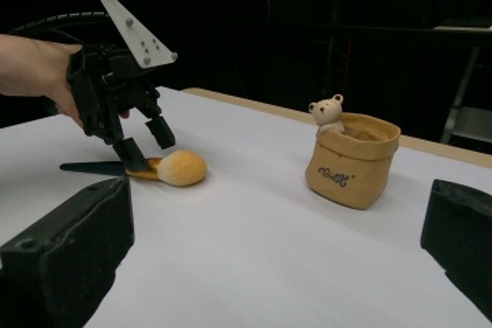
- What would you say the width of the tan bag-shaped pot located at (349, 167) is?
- 0.072 meters
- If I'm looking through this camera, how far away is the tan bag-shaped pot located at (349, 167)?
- 0.281 meters
